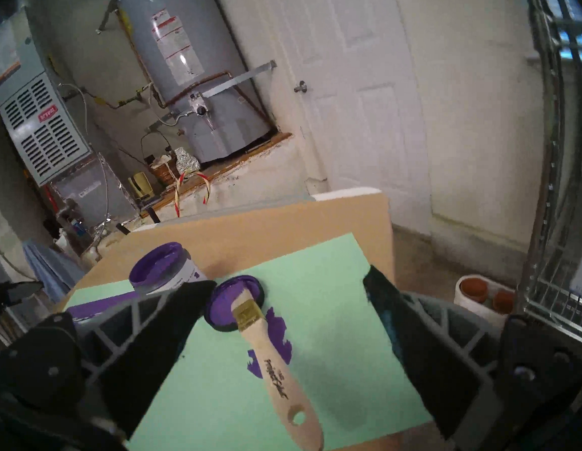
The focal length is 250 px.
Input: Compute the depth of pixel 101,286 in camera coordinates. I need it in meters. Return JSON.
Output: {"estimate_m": 0.430}
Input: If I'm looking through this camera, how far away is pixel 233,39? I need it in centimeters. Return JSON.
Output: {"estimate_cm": 160.0}
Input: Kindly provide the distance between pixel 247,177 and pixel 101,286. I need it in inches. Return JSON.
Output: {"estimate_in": 50.5}
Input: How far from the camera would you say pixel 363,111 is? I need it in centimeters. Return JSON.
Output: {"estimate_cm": 111.4}
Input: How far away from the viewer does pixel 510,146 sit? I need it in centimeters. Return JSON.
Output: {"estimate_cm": 62.9}
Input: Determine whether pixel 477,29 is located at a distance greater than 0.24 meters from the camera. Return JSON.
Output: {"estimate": true}
